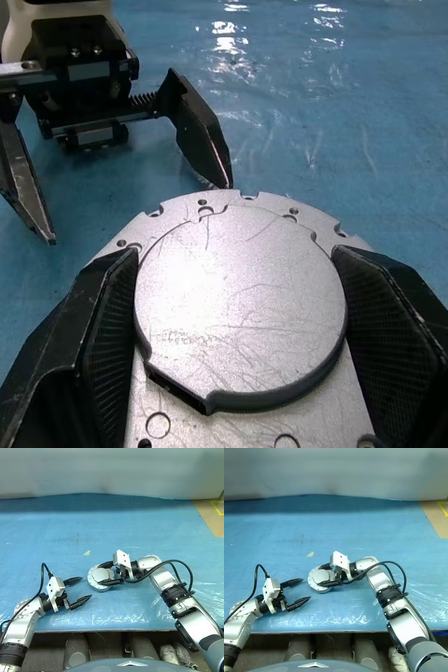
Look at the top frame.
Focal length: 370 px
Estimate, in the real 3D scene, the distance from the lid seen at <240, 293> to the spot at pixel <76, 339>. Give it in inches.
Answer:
1.5in
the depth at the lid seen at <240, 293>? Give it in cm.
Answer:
8.7cm
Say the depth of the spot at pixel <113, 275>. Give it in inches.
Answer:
3.1in
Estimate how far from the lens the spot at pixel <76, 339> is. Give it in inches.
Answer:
2.4in
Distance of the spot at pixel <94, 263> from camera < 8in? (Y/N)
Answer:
Y
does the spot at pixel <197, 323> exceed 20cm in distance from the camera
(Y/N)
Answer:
N
